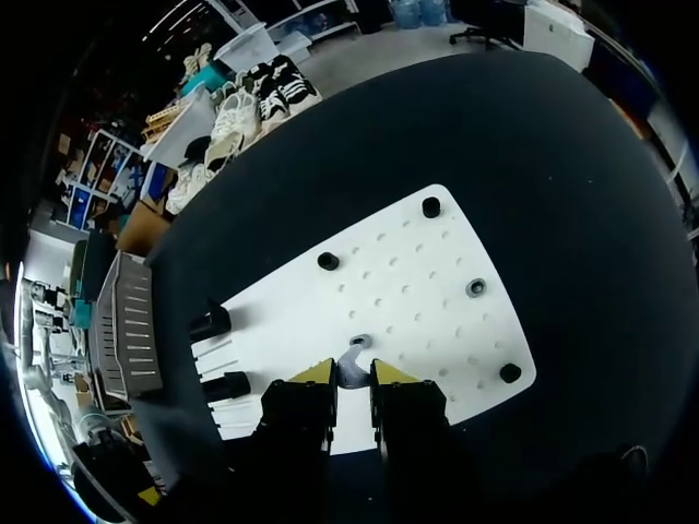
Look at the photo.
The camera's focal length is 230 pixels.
Question: Which has the larger depth value, the spot at 205,373 or the spot at 344,395?
Answer: The spot at 205,373

Question: What's the depth to the spot at 304,307 in m?
Answer: Around 0.170 m

Question: At what distance from the camera does the spot at 472,228 appear in m?
Answer: Around 0.139 m

Question: which is nearer, the spot at 249,228 or the spot at 265,380
Answer: The spot at 265,380

Question: Along the viewing direction, how far away is the spot at 252,229 in m?
Answer: Around 0.213 m

